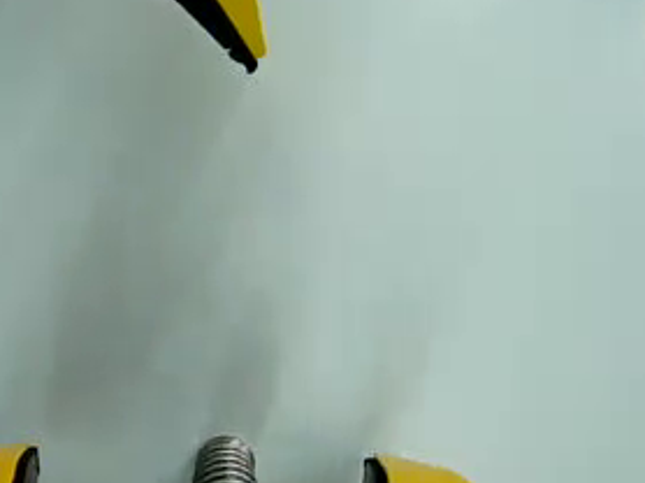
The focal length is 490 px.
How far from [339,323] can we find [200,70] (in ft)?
0.29

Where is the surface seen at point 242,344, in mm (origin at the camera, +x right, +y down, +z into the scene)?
(-22, 29, 135)

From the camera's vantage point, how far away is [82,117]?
0.443 feet

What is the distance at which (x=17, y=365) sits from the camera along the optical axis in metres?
0.12

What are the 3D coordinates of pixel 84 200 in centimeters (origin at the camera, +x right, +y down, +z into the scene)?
(-6.9, -1.2, 13.1)

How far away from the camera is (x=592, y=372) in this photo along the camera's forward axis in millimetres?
160

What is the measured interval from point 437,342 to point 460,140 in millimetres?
66

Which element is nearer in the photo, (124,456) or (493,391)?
(124,456)

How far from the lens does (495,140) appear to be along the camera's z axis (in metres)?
0.16

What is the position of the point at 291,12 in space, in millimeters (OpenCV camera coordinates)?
(-7, -78, 156)

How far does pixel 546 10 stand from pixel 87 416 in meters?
0.23

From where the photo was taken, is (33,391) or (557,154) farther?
(557,154)

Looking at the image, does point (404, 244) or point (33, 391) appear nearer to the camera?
point (33, 391)

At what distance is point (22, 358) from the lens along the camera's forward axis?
120 millimetres

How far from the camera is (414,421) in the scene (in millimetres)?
142

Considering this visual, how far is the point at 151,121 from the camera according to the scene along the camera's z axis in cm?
14.0

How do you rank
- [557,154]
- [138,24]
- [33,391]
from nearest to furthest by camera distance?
[33,391], [138,24], [557,154]

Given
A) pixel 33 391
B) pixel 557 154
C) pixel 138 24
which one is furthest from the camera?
pixel 557 154

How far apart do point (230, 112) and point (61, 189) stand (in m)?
0.06

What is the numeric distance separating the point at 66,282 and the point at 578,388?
0.18 metres

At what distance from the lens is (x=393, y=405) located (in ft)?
0.47

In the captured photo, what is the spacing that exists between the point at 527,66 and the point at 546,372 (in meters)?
0.11

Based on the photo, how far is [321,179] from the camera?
14.8cm
